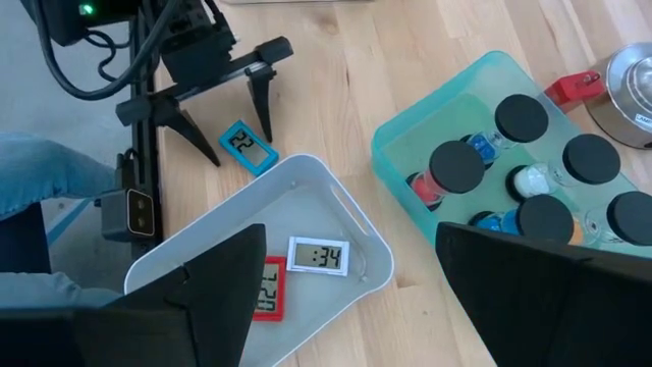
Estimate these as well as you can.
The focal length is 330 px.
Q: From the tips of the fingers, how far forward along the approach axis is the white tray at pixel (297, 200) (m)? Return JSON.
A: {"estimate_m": 0.242}
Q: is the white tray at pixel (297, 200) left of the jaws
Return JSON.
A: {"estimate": true}
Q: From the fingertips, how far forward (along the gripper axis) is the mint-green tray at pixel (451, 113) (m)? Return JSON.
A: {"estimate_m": 0.314}
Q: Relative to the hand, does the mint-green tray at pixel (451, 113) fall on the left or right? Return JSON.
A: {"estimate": "right"}
